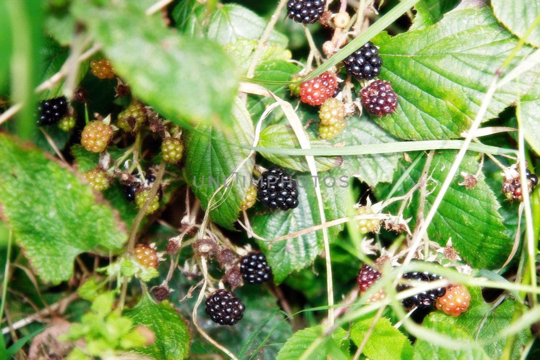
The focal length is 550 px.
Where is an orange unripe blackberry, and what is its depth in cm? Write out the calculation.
Position in the image: (455, 300)
Edge pixels: (439, 309), (468, 291)
Size in the image = √((468 − 439)² + (309 − 291)²) = 34 px
Real size ≈ 1.4 cm
Distance from the camera = focal length × real size ÷ size in the image = 550 × 1.4 ÷ 34 = 22.6 cm
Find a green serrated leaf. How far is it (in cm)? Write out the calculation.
Position in the image: (460, 211)
Edge pixels: (404, 161), (504, 260)
Size in the image = √((504 − 404)² + (260 − 161)²) = 141 px
Real size ≈ 6.1 cm
Distance from the camera = focal length × real size ÷ size in the image = 550 × 6.1 ÷ 141 = 23.8 cm
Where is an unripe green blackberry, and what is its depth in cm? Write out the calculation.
Position in the image: (96, 136)
Edge pixels: (86, 149), (106, 124)
Size in the image = √((106 − 86)² + (149 − 124)²) = 32 px
Real size ≈ 1.4 cm
Distance from the camera = focal length × real size ÷ size in the image = 550 × 1.4 ÷ 32 = 24.1 cm
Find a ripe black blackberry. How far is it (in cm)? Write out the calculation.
Position in the image: (423, 295)
Edge pixels: (401, 300), (445, 287)
Size in the image = √((445 − 401)² + (300 − 287)²) = 46 px
Real size ≈ 1.9 cm
Distance from the camera = focal length × real size ÷ size in the image = 550 × 1.9 ÷ 46 = 22.7 cm
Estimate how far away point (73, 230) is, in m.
0.217
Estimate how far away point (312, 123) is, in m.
0.253
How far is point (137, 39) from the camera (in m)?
0.168
